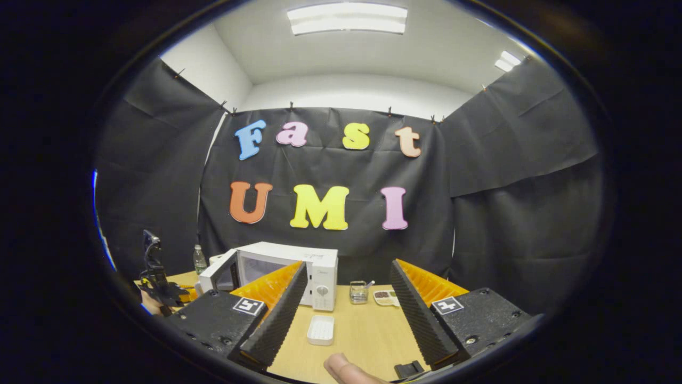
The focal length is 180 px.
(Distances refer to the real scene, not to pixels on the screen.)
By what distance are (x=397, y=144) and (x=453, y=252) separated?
37.85 inches

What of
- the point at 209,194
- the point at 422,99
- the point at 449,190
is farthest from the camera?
the point at 422,99

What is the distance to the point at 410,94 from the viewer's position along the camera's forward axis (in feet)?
5.25

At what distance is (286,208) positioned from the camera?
3.394 feet

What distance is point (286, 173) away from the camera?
1.08 m

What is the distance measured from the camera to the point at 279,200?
1039mm

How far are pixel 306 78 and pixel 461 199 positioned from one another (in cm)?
221.0

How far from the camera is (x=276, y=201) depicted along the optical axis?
1035mm

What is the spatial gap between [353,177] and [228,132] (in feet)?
3.39

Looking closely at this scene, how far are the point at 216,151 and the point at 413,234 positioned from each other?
152.2 cm

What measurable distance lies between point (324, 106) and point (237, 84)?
1.43m

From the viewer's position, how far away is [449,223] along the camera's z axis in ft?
3.31

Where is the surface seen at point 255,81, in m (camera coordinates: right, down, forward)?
(-1.237, -1.821, 1.624)

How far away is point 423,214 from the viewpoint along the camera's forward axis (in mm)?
1037

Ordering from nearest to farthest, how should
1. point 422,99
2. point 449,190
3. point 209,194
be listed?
1. point 209,194
2. point 449,190
3. point 422,99

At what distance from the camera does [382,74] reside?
1.78m

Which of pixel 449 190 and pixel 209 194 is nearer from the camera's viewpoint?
pixel 209 194

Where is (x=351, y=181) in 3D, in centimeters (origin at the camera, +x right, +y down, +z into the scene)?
(5.4, -10.7, 110.5)

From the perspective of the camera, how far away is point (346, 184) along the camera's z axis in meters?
1.10

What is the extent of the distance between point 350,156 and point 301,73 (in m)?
1.78

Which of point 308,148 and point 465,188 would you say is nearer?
point 465,188

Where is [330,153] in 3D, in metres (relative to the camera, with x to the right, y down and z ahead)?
(-0.088, -0.328, 1.135)

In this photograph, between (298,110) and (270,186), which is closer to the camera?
(270,186)
